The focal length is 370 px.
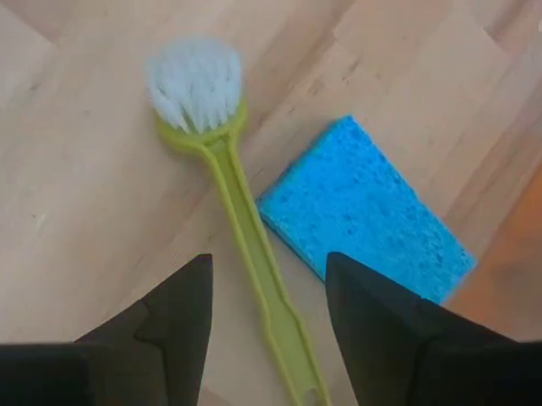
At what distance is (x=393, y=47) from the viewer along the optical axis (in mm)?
200

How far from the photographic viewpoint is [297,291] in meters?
0.184

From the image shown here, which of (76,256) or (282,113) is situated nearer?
(76,256)

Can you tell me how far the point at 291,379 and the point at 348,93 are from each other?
145mm

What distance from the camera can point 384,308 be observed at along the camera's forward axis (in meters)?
0.074

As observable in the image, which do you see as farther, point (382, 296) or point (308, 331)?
point (308, 331)

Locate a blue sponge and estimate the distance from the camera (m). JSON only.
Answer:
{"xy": [365, 241], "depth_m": 0.180}

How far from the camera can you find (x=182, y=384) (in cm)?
6.7

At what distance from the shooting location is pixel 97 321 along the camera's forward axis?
0.513 ft

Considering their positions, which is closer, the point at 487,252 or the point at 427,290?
the point at 427,290

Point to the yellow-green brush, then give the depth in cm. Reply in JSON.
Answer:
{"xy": [224, 192], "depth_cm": 14.9}

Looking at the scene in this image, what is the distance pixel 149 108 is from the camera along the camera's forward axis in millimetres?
163

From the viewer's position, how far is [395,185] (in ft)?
0.603

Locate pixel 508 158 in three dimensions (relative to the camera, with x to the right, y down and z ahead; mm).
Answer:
(136, -26, 223)

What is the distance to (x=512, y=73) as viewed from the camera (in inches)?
8.80

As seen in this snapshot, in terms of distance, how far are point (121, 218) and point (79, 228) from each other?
0.72 inches

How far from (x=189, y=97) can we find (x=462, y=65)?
0.162 m

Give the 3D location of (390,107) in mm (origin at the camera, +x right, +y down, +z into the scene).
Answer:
(62, -50, 200)

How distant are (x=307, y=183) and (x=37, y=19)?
138mm
